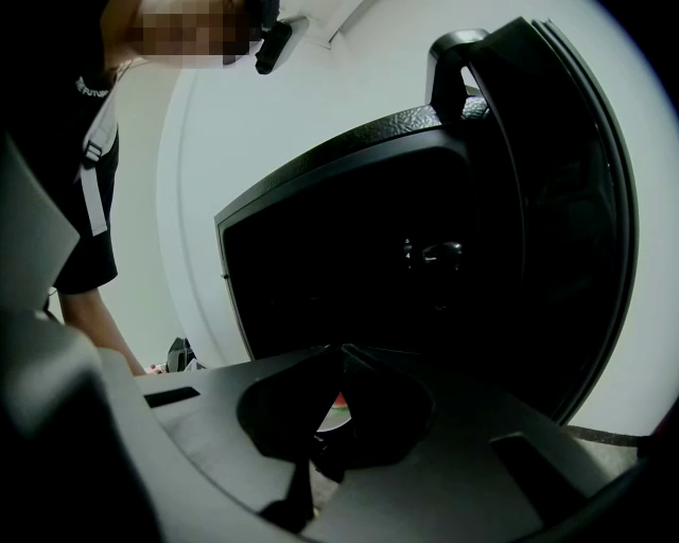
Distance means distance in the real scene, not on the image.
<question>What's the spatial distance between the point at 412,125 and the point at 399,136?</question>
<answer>0.4 inches</answer>
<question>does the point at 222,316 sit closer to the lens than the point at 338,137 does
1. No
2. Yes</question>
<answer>1</answer>
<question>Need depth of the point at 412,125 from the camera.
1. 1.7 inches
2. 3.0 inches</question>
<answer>2</answer>
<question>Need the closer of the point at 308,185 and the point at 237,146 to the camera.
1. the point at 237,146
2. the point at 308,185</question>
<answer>2</answer>
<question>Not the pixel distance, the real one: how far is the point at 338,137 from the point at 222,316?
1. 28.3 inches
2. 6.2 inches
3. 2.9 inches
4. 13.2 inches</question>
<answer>1</answer>
